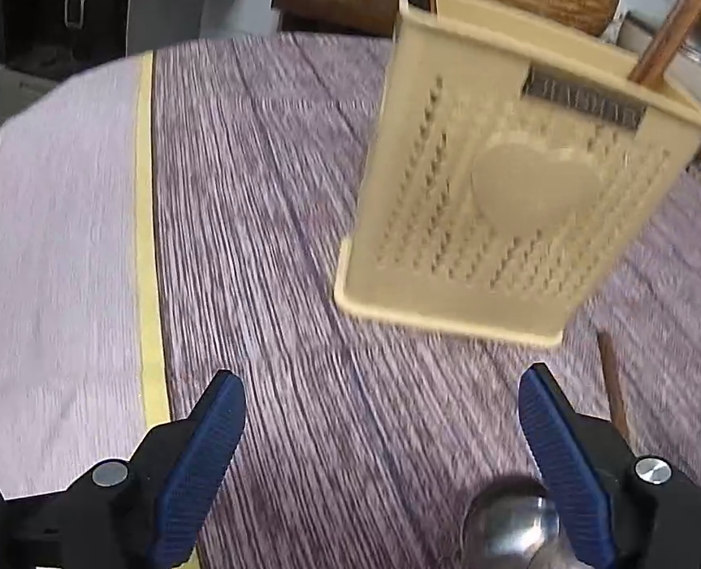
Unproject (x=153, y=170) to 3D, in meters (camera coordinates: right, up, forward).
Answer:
(-0.130, 0.072, 0.303)

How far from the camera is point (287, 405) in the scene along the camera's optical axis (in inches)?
8.45

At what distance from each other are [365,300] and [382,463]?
8.6cm

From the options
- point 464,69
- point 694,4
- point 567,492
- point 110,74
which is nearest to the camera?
point 567,492

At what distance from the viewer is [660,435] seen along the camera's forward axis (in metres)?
0.234

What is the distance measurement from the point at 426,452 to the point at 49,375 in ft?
0.567

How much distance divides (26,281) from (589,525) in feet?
0.865

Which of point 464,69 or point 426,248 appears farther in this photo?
point 426,248

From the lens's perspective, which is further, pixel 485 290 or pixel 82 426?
pixel 485 290

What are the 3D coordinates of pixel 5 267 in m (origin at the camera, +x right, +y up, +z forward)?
(-0.190, 0.005, 0.225)

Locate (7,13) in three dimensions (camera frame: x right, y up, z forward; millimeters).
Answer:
(-612, 452, 619)

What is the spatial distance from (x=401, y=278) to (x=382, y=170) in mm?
62

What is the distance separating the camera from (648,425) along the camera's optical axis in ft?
0.783

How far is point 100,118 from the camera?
332 mm

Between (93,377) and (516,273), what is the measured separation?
7.99 inches

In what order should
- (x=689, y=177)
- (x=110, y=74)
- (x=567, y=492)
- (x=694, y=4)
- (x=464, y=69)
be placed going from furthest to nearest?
1. (x=689, y=177)
2. (x=110, y=74)
3. (x=694, y=4)
4. (x=464, y=69)
5. (x=567, y=492)

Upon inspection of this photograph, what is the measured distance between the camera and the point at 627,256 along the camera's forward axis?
35.1 centimetres

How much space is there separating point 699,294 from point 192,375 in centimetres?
37.9

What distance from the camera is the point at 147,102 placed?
0.357 metres

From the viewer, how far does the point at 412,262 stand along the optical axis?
0.232 meters

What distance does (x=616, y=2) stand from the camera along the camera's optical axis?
2.237ft

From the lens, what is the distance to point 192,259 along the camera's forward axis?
0.853 ft

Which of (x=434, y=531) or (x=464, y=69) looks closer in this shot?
(x=464, y=69)
